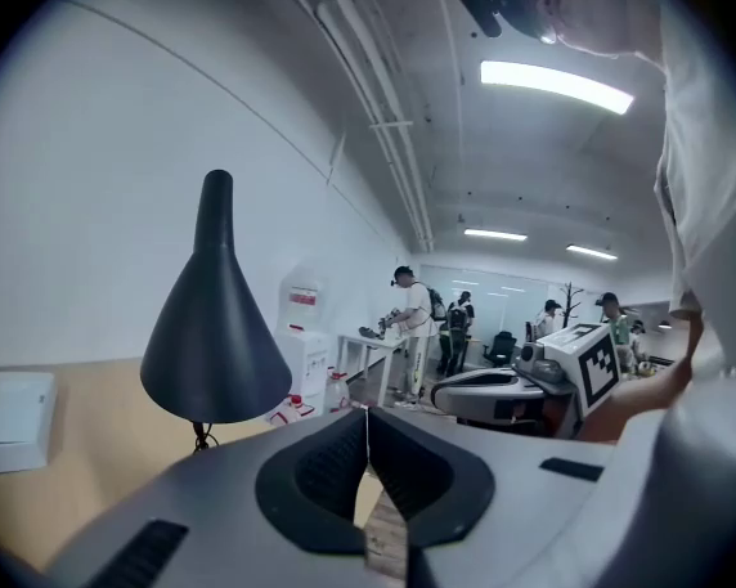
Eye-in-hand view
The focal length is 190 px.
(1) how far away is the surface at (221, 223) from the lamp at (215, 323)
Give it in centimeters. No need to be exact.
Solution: 12
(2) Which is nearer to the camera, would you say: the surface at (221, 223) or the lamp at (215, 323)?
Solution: lamp at (215, 323)
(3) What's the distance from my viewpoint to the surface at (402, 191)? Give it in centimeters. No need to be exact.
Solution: 255
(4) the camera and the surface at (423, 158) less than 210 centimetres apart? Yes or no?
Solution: No
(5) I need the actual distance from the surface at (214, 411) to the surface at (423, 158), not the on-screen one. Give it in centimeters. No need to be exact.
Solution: 390
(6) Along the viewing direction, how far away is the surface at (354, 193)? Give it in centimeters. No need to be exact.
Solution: 206
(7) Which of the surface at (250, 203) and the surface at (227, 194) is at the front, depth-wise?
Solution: surface at (227, 194)
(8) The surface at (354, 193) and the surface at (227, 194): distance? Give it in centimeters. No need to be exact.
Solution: 211
